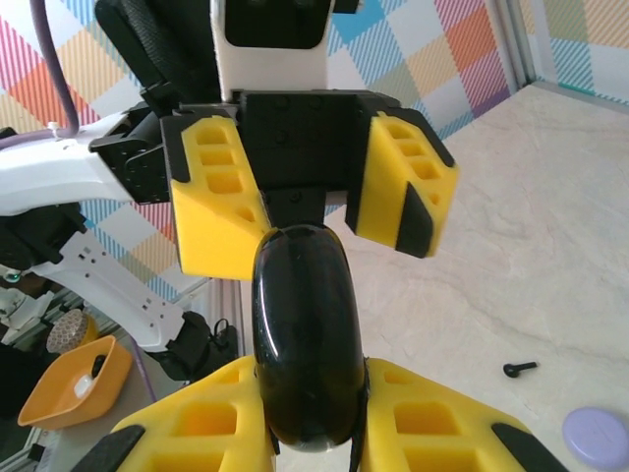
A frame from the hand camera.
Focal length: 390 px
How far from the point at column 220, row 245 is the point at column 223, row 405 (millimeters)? 57 millimeters
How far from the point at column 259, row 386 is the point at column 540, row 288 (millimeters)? 483 millimeters
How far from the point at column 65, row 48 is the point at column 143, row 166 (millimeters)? 521 millimeters
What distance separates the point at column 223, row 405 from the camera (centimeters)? 6.9 centimeters
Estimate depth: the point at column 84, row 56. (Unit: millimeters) 635 millimeters
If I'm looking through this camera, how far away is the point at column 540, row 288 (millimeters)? 460 millimeters
